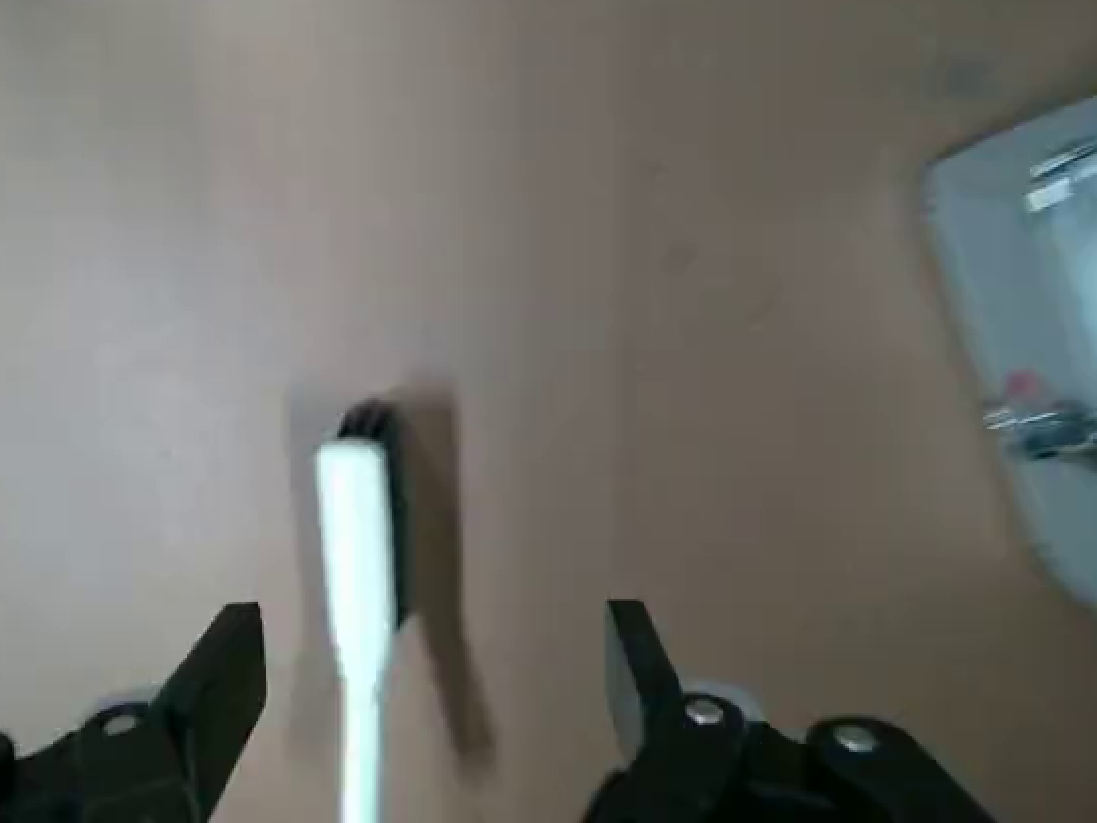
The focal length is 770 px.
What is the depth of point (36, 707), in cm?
55.1
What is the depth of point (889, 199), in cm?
39.7
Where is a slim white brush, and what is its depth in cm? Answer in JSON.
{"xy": [353, 487], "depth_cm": 42.2}
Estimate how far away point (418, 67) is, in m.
0.415
